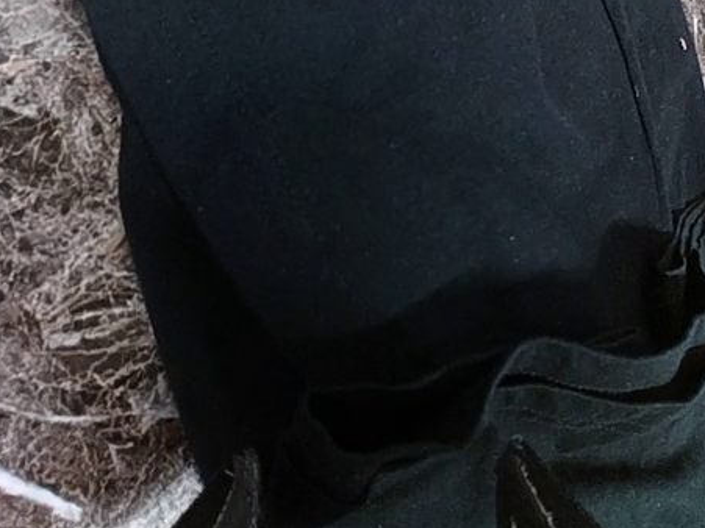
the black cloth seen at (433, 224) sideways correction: right 1.3 cm
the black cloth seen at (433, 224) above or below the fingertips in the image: above
